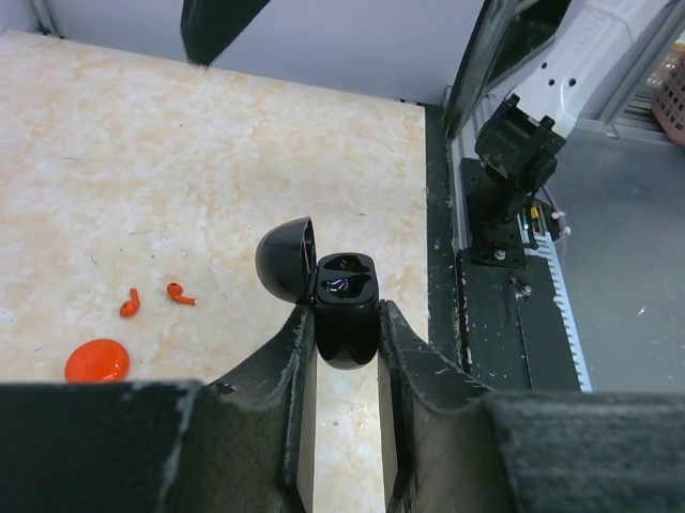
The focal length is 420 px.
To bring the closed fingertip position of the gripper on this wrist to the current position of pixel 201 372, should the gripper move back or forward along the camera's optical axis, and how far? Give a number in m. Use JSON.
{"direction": "forward", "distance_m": 0.231}

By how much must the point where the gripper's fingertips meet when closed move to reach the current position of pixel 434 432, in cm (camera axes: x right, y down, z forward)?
(1.1, 0.4, -9.3)

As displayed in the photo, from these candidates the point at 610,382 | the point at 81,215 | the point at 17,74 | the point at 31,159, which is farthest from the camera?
the point at 17,74

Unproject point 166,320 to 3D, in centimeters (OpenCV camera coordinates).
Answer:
(-17.7, 6.2, 40.7)

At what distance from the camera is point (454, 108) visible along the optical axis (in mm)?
114

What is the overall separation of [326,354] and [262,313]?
0.312 m

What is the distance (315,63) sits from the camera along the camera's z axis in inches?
29.15

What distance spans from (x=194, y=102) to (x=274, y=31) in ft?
0.656

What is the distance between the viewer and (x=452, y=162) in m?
0.628

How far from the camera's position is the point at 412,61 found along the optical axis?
0.725 meters

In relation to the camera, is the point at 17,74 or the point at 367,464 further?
the point at 17,74

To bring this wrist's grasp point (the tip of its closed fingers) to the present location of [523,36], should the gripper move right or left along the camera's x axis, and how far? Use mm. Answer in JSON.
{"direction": "right", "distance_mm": 60}

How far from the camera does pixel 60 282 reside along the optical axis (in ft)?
1.362

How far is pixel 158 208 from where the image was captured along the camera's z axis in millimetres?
492

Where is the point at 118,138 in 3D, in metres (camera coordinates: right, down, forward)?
(-0.309, -0.160, 0.558)

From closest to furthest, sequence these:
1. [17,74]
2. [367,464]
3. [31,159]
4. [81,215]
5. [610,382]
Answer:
[367,464]
[610,382]
[81,215]
[31,159]
[17,74]

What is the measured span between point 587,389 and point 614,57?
328mm

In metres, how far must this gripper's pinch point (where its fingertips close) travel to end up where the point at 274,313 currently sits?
0.292

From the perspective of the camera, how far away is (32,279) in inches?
16.24

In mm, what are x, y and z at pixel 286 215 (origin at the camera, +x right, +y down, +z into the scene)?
(-76, -51, 515)

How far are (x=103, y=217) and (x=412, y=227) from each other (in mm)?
366

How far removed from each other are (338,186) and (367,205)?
0.163 ft

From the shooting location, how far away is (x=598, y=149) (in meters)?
0.703

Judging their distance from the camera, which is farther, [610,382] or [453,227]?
[453,227]

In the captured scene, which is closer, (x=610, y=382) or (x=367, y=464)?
(x=367, y=464)

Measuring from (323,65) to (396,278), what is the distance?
1.514 ft

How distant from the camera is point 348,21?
0.686 metres
